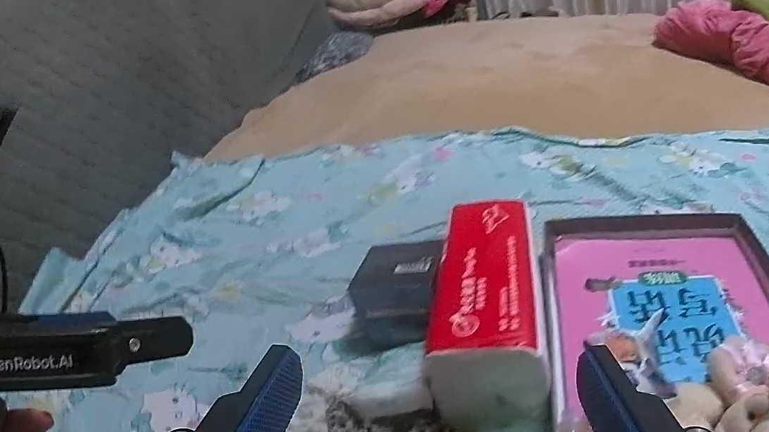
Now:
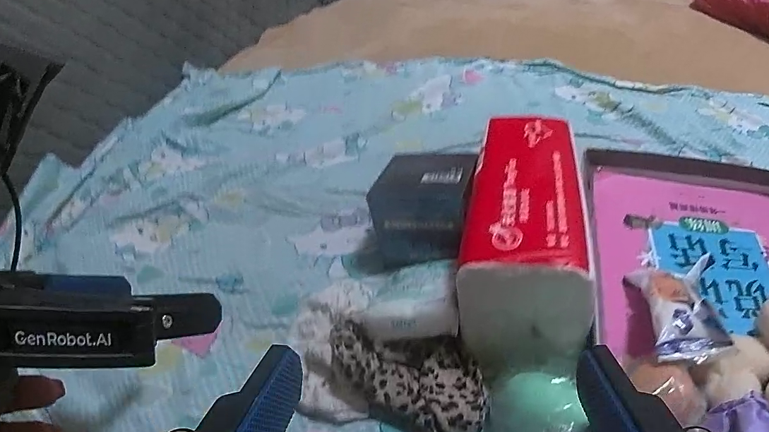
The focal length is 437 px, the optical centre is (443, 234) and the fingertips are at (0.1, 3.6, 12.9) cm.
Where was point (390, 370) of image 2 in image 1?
out of view
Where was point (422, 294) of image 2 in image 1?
[400, 377]
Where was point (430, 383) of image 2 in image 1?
out of view
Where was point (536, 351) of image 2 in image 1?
[503, 417]
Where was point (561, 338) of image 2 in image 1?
[523, 404]
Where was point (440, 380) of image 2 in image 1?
out of view
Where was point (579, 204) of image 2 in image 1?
[531, 286]
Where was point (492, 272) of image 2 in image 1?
[455, 357]
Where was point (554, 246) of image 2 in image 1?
[506, 329]
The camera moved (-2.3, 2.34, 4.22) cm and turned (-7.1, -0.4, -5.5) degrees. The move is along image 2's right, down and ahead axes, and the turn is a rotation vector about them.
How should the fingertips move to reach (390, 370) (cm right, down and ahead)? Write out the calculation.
Match in image 1: out of view, so can't triangulate
Depth ≈ 25.1 cm
Right of the camera ≈ -3.2 cm
Down from the camera ≈ 8.2 cm
Offset = (right, down, depth) − fingertips = (-3.2, 8.2, 25.1) − (0.1, 3.6, 12.9) = (-3.3, 4.6, 12.2) cm
Would closing now pinch that exact spot? no
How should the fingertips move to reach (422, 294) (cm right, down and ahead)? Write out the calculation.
Match in image 1: (400, 377)
Lens distortion: too large to triangulate
Depth ≈ 25.8 cm
Right of the camera = (x − centre x) × depth ÷ focal length = (422 − 443) × 25.8 ÷ 437 = -1.2 cm
Down from the camera = (y − centre y) × depth ÷ focal length = (294 − 234) × 25.8 ÷ 437 = 3.5 cm
Offset = (right, down, depth) − fingertips = (-1.2, 3.5, 25.8) − (0.1, 3.6, 12.9) = (-1.3, -0.1, 12.9) cm
Would closing now pinch that exact spot? no
